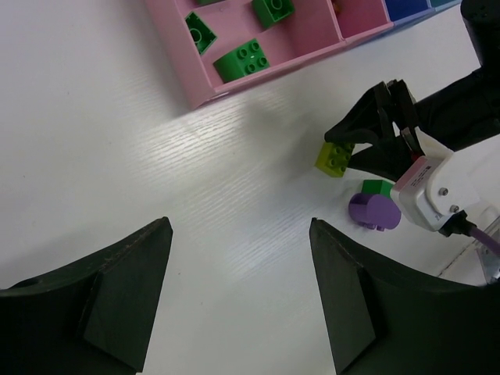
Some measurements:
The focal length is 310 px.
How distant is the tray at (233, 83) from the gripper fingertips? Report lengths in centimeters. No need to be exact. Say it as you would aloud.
fourteen centimetres
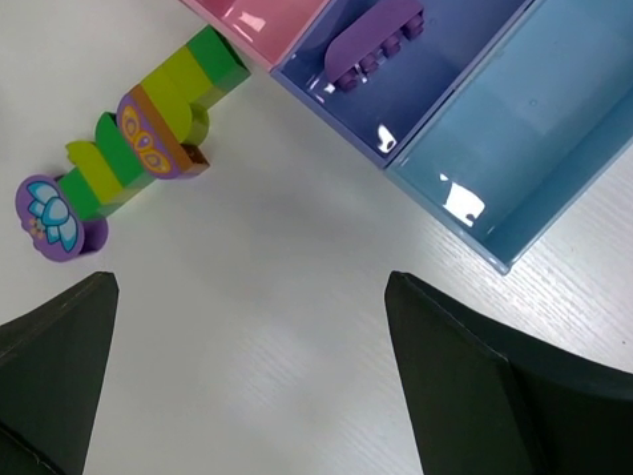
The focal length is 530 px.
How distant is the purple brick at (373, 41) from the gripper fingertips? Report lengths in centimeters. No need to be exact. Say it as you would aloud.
nineteen centimetres
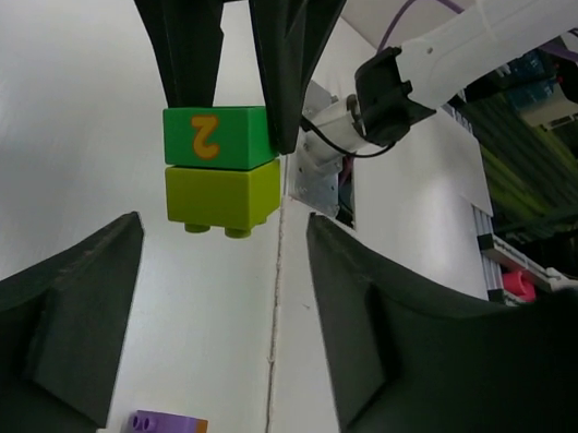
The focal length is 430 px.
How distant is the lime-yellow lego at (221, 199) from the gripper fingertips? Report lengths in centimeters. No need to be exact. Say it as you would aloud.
one centimetre
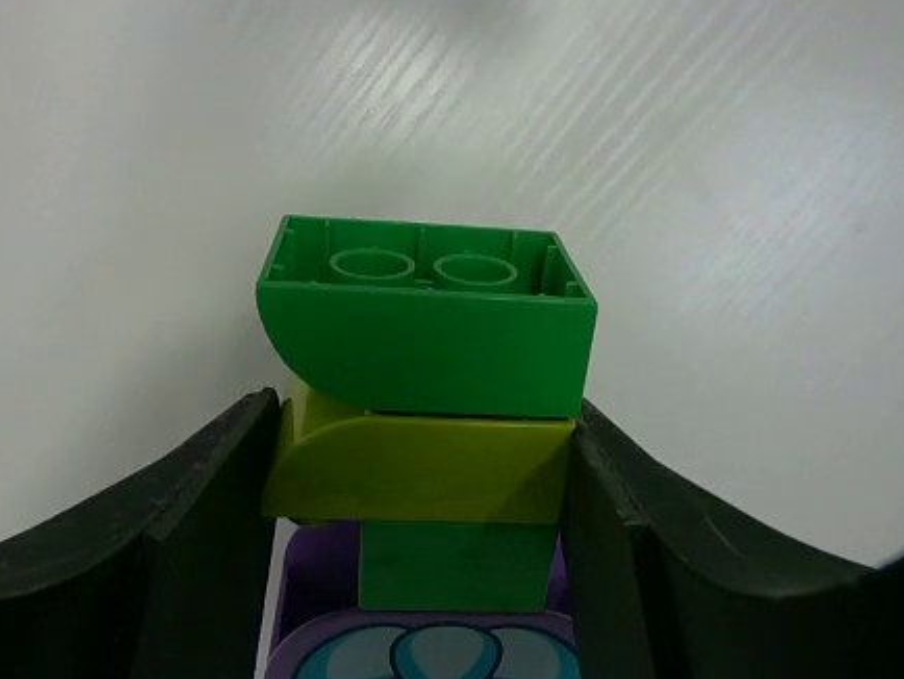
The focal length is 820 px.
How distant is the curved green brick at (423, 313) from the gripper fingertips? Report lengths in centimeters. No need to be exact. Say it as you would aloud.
four centimetres
